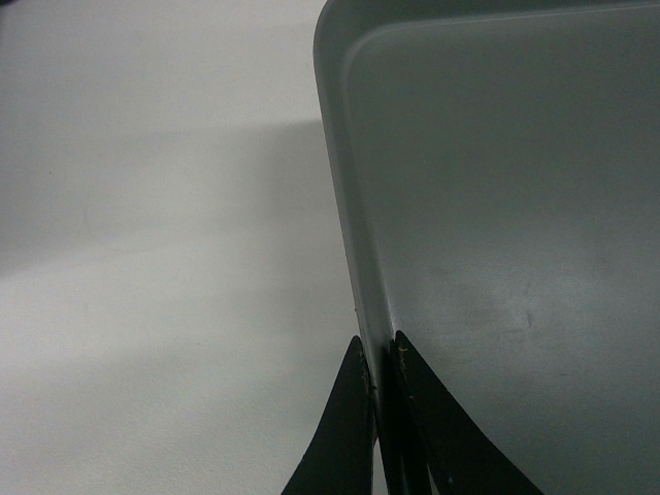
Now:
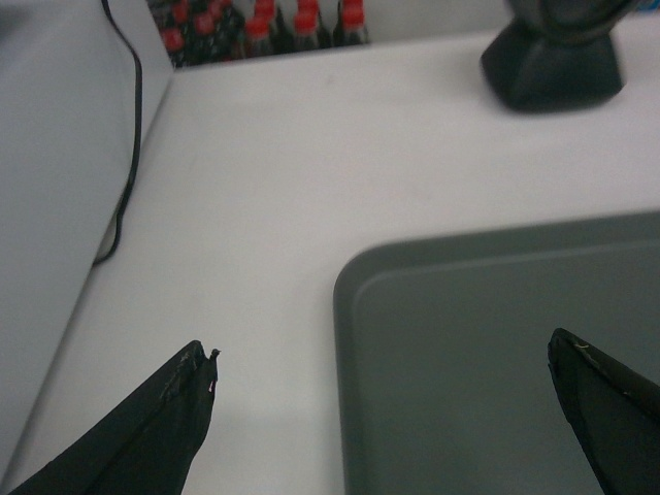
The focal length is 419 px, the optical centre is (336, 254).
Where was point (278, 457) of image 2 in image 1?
[275, 137]
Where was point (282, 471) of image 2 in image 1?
[281, 146]
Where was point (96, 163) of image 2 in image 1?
out of view
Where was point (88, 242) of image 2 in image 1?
out of view
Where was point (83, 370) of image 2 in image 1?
[26, 92]
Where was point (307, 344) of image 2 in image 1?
[281, 52]
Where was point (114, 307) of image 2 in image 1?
[42, 35]
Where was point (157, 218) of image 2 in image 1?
out of view
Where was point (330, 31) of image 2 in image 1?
out of view
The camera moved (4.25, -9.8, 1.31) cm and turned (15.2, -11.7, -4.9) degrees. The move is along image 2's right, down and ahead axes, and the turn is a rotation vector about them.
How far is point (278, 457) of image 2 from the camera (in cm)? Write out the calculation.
Same point in image 1: (275, 137)
Lens distortion: small
Corrected for the turn = (275, 137) rotated by (-15.2, 11.7, 4.9) degrees = (367, 251)
Shift in y = 251 − 457 = -206 px
Pixels from centre = 251 − 254 = -3 px
Depth = (focal length × move down − pixels from centre × move ahead) ÷ shift = (419 × (-9.8) − (-3) × 1.31) ÷ (-206) = (-4106.2 − (-3.93)) ÷ (-206) = -4102.27 ÷ (-206) = 19.9 cm
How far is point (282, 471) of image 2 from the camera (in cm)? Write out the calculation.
Same point in image 1: (281, 146)
Lens distortion: small
Corrected for the turn = (281, 146) rotated by (-15.2, 11.7, 4.9) degrees = (372, 259)
Shift in y = 259 − 471 = -212 px
Pixels from centre = 259 − 254 = 5 px
Depth = (focal length × move down − pixels from centre × move ahead) ÷ shift = (419 × (-9.8) − 5 × 1.31) ÷ (-212) = (-4106.2 − 6.55) ÷ (-212) = -4112.75 ÷ (-212) = 19.4 cm
